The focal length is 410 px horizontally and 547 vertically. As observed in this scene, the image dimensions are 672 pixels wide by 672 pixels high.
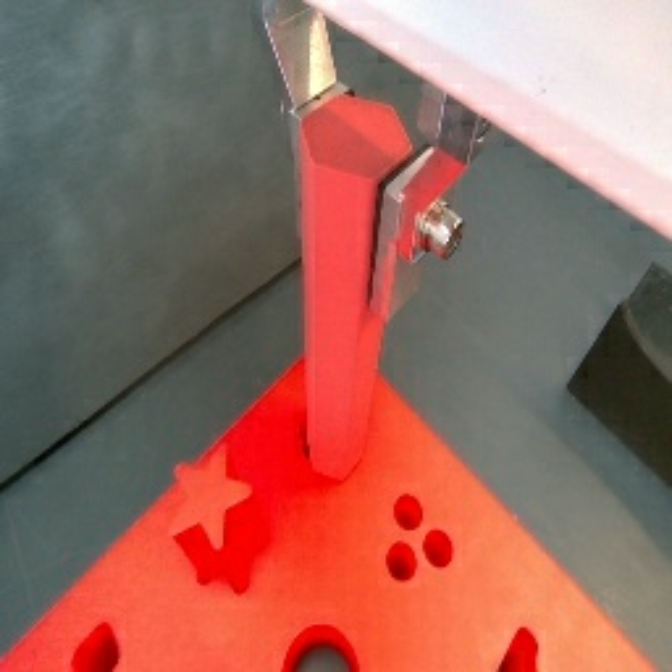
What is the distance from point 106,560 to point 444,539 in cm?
17.7

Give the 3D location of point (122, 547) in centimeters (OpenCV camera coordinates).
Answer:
(-10.8, 8.2, 21.3)

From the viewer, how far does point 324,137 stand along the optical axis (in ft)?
0.43

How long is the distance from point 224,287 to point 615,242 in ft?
1.20

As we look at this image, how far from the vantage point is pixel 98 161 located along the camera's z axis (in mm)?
291

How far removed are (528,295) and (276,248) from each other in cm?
22.3

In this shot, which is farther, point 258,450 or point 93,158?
point 93,158

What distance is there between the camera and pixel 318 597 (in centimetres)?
20.3

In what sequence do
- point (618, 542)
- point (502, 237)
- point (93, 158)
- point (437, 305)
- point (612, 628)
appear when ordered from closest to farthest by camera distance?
point (612, 628)
point (618, 542)
point (93, 158)
point (437, 305)
point (502, 237)

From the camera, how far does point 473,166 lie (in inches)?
17.52

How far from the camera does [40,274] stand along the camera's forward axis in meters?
0.28

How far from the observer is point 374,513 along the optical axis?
22.2 centimetres

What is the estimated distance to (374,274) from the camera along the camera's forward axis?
144mm

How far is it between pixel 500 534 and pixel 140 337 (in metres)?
0.26

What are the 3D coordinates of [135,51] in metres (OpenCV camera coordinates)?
(-0.141, -0.158, 0.298)

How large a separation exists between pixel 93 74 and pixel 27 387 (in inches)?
6.67

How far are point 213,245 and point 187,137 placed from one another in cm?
6.5

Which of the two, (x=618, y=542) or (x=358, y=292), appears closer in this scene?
(x=358, y=292)

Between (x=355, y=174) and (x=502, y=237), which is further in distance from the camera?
(x=502, y=237)

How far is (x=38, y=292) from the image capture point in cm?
27.8

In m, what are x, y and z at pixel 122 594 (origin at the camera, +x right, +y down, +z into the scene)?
(-0.103, 0.096, 0.203)

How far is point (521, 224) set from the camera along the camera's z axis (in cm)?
40.2

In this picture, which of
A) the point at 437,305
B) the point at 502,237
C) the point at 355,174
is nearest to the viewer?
the point at 355,174
